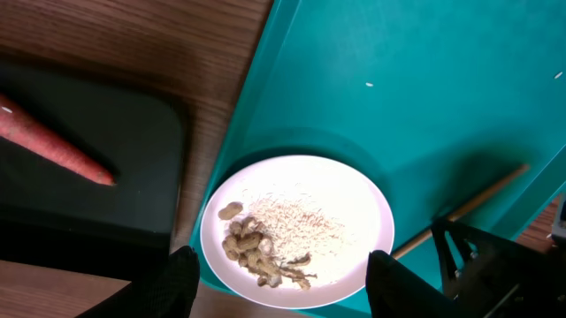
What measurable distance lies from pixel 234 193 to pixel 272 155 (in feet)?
0.17

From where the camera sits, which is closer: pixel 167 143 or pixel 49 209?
pixel 167 143

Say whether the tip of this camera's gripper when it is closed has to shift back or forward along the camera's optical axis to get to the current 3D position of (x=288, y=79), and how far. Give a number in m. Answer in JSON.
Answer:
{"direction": "forward", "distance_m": 0.137}

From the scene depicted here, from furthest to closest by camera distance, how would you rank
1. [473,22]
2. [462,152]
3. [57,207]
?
[57,207]
[462,152]
[473,22]

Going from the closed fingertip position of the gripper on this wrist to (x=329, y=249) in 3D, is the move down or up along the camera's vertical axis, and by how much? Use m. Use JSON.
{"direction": "down", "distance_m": 0.057}

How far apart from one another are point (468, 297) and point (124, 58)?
32.1 cm

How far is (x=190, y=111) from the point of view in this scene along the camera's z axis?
247 mm

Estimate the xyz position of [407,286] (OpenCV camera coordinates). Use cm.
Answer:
(2.9, 3.0, 6.8)

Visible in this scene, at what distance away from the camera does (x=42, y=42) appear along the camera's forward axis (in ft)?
0.73

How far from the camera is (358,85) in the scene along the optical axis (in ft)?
0.77

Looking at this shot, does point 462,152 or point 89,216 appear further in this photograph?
point 89,216

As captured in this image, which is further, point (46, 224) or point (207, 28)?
point (46, 224)

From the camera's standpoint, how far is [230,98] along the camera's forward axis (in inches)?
9.56

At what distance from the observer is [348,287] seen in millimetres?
309

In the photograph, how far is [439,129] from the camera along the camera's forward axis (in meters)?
0.25

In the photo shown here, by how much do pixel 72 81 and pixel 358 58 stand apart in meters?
0.23

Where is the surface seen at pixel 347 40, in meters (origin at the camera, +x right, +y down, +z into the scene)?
(0.049, -0.092, 0.220)

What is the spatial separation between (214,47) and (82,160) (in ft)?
0.50

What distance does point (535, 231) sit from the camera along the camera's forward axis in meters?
0.30

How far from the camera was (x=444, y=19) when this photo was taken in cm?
21.4

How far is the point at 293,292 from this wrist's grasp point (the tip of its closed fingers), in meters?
0.25

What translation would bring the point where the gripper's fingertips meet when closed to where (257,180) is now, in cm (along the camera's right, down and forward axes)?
(-2.3, -1.4, 17.2)

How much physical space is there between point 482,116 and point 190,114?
252mm

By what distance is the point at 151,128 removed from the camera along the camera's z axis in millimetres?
249

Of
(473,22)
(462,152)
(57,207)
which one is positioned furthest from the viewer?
(57,207)

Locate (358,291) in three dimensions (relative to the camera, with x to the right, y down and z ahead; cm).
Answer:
(7.9, 13.9, 30.3)

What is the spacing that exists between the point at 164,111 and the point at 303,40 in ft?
0.42
